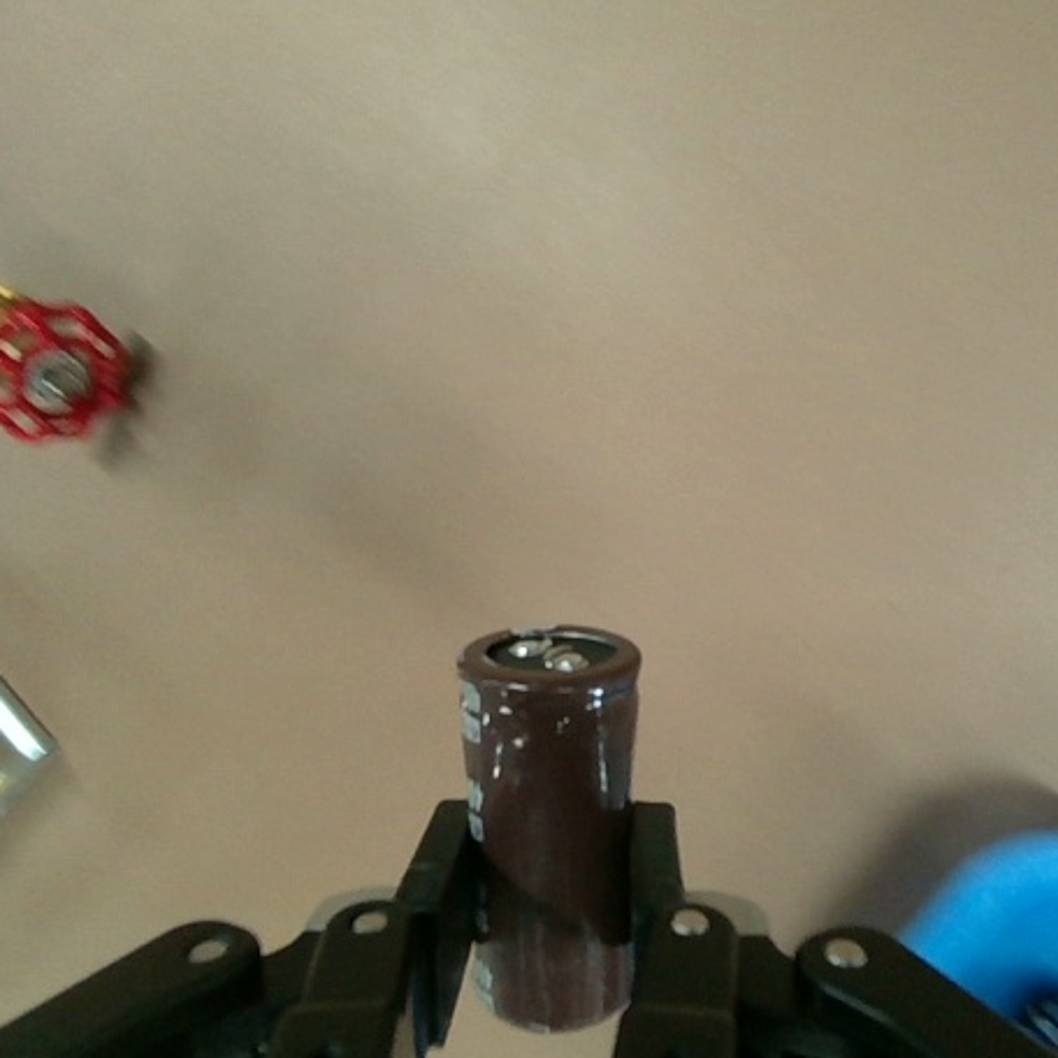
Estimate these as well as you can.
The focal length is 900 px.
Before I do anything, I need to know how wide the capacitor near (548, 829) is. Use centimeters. 2.6
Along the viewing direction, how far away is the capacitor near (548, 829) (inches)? 5.5
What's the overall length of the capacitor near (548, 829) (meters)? 0.066
